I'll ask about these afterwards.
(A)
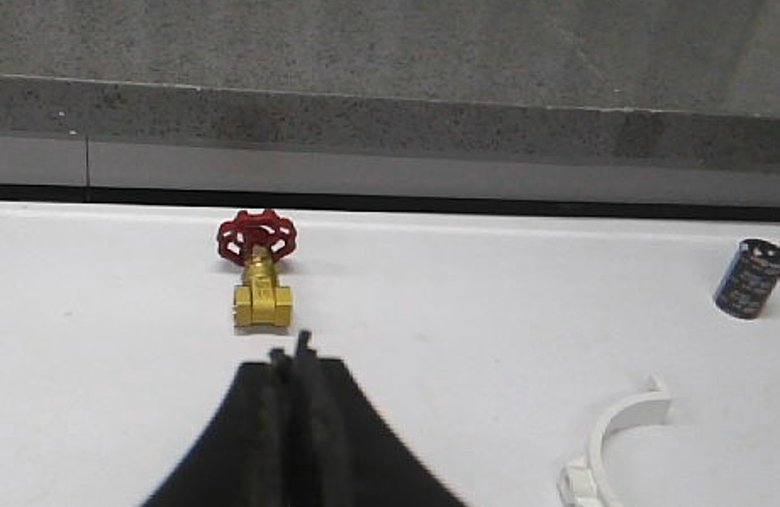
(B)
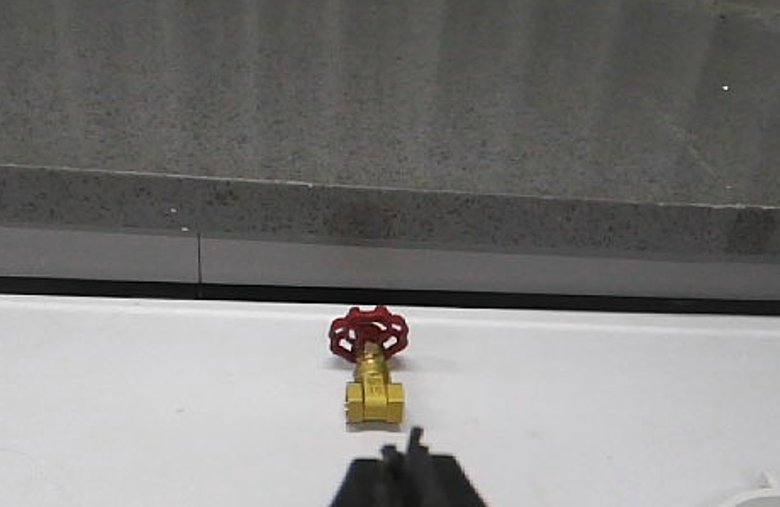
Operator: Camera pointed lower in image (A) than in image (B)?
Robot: Yes
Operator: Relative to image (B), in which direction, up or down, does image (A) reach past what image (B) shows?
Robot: Down
